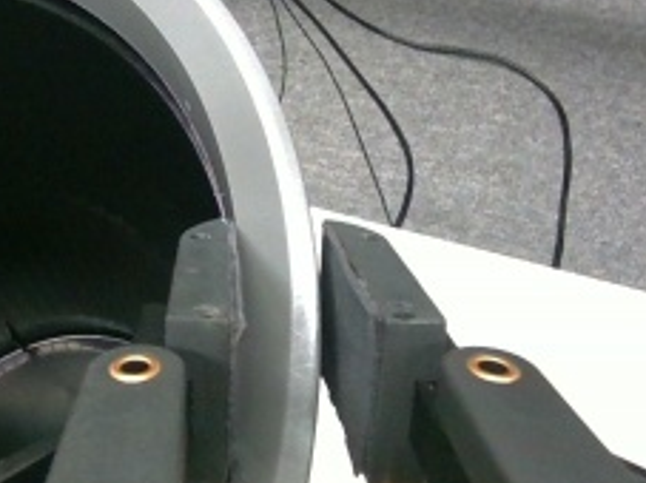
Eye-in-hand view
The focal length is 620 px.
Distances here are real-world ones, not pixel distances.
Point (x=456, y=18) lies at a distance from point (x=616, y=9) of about 0.34 m.
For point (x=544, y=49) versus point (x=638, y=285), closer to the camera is point (x=638, y=285).
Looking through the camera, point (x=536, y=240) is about 1.15 m away.
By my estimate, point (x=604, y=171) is 1.23 m from the camera.
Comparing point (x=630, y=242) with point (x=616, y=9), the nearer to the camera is point (x=630, y=242).
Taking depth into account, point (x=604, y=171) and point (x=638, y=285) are 0.23 m apart.
